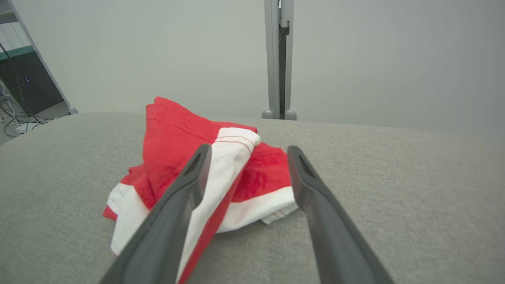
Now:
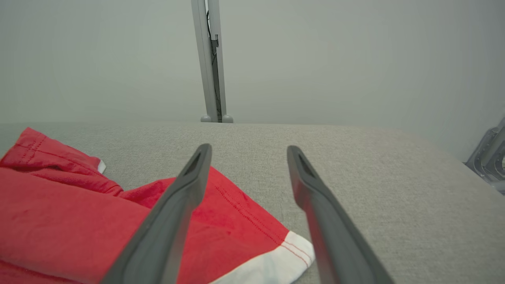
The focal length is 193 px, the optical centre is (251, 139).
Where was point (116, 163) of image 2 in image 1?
hidden
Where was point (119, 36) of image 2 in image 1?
[189, 29]
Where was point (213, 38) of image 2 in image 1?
[283, 24]
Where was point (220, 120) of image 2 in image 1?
[282, 114]
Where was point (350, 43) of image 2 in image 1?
[456, 27]
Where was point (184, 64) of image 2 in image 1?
[250, 56]
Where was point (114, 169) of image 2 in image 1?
hidden
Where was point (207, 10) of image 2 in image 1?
out of view
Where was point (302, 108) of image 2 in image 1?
[382, 106]
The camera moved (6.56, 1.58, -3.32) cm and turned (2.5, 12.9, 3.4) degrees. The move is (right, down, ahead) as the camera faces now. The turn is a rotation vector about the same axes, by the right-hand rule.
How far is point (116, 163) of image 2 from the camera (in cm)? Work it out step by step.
Same point in image 1: hidden, so can't triangulate
Estimated depth ~ 26.7 cm
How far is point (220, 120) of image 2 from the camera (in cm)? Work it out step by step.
Same point in image 1: (282, 114)
Lens distortion: small
Without the rotation = (282, 114) rotated by (-2.5, -12.9, -3.4) degrees = (237, 122)
Shift in x = 237 - 220 = 17 px
Pixels from centre = 237 - 251 = -14 px
Depth = (focal length * move right - pixels from centre * move ahead) / shift = (193 * 6.56 - (-14) * (-3.32)) / 17 = (1266.08 - 46.48) / 17 = 1219.6 / 17 = 71.7 cm
